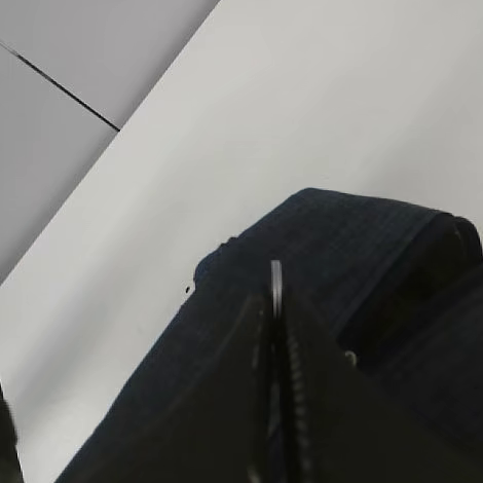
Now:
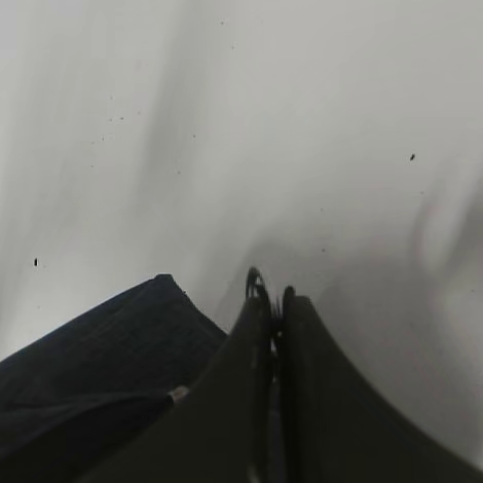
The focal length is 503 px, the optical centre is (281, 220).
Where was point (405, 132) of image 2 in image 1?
out of view
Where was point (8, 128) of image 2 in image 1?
[197, 184]
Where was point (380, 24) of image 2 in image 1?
out of view
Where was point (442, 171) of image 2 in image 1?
out of view
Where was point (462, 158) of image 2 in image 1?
out of view
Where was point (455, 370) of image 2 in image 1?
out of view
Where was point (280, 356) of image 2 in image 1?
on the gripper
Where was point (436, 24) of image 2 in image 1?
out of view
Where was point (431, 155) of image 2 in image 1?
out of view
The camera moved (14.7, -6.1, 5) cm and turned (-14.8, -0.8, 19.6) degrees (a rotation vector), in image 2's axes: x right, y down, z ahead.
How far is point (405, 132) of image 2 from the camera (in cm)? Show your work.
Match in image 1: out of view, so can't triangulate
Estimated depth ≈ 19.4 cm
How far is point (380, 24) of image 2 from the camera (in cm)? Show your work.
Match in image 1: out of view, so can't triangulate
Estimated depth ≈ 20.7 cm
